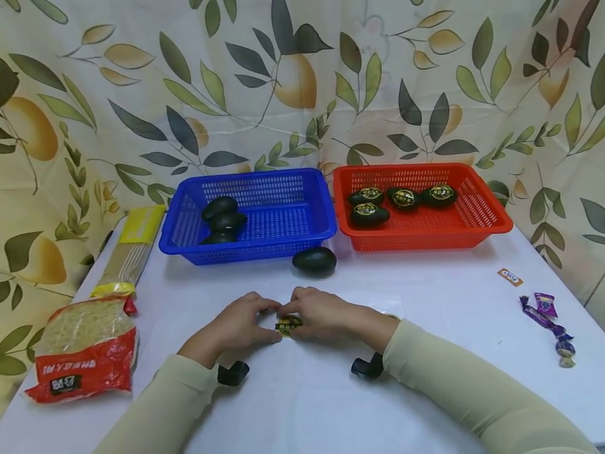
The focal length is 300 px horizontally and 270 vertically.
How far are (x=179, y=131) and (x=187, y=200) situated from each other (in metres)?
0.17

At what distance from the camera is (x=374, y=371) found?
0.44 m

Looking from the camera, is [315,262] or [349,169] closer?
[315,262]

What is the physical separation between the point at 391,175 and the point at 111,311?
68.1 centimetres

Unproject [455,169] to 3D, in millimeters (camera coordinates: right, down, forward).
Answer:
(388, -161, 745)

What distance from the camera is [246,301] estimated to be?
0.53 metres

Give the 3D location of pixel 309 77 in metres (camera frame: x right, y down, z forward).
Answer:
(0.016, -0.329, 0.599)

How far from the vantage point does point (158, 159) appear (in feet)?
2.33

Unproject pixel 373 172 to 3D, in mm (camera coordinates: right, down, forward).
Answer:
(184, -154, 766)

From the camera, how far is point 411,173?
2.521 feet

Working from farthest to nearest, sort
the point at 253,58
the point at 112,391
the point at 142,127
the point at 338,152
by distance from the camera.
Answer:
the point at 338,152, the point at 142,127, the point at 253,58, the point at 112,391

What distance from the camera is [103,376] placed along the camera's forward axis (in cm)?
47.0

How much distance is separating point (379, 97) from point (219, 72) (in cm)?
32.2

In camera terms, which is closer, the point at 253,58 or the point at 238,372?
the point at 238,372

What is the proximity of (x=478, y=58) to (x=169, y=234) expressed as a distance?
2.348 feet

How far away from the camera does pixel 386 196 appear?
766 millimetres

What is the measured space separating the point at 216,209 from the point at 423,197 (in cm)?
51.8

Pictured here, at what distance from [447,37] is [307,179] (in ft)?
1.35

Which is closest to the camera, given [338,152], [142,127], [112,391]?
[112,391]

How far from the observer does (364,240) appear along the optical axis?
24.85 inches

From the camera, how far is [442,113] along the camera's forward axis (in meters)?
0.65

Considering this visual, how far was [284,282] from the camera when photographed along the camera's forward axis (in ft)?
2.09

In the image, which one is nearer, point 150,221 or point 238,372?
point 238,372
